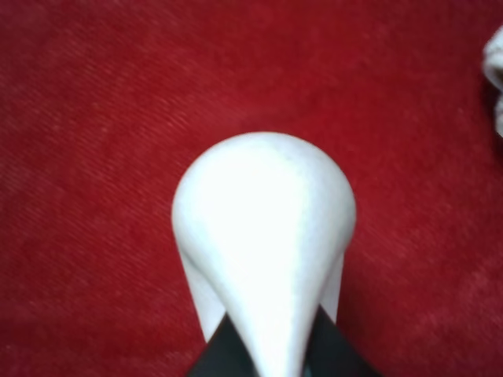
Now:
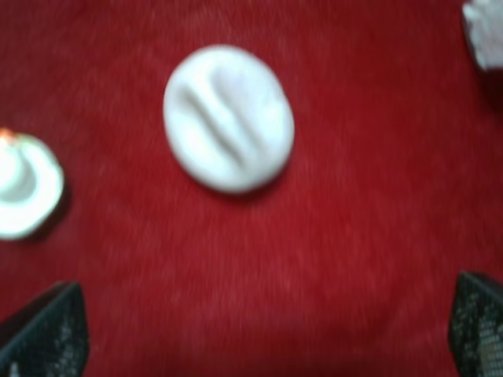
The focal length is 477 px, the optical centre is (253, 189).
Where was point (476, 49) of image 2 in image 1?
out of view
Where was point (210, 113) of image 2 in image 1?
out of view
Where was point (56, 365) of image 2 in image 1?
on the gripper
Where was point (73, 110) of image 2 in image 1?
out of view
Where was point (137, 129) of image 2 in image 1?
out of view
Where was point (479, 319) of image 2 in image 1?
on the gripper
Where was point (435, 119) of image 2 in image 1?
out of view
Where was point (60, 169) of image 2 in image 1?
out of view
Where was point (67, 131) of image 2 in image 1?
out of view
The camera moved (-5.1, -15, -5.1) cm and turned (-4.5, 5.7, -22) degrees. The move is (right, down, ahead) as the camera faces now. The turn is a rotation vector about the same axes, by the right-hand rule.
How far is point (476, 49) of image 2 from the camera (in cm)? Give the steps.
Same point in image 1: out of view, so can't triangulate
Depth ≈ 25.7 cm
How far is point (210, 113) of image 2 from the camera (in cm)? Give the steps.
Same point in image 1: out of view, so can't triangulate
Depth ≈ 21.6 cm
